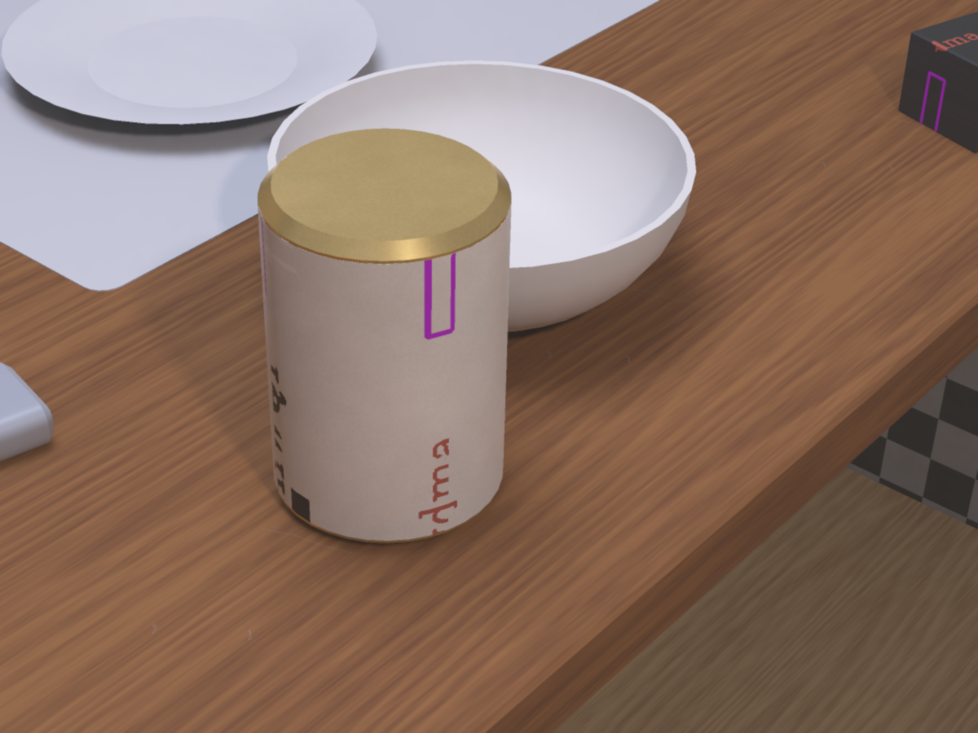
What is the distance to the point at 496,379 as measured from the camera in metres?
0.558

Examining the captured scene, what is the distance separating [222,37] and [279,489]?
33.9 cm

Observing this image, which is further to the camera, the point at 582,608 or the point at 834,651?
the point at 834,651

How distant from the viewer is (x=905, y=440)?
6.529 feet

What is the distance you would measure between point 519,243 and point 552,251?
0.046 ft

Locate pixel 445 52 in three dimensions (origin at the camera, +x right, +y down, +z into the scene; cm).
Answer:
(-2.0, -14.6, 85.6)

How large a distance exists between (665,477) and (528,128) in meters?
0.192

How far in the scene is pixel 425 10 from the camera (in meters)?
0.894

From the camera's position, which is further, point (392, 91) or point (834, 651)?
point (834, 651)

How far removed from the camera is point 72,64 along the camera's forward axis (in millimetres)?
821

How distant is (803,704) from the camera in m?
1.762

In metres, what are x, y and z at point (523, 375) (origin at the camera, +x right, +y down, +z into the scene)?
(0.012, 0.003, 0.647)

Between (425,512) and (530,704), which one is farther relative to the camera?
(425,512)

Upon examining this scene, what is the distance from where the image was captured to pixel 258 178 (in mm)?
756

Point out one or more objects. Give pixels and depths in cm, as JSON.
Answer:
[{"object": "plate", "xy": [186, 55], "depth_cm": 83.8}]

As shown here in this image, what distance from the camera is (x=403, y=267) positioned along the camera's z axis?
509mm

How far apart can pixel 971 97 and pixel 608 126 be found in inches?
6.64

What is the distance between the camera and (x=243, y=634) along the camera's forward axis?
0.538 m
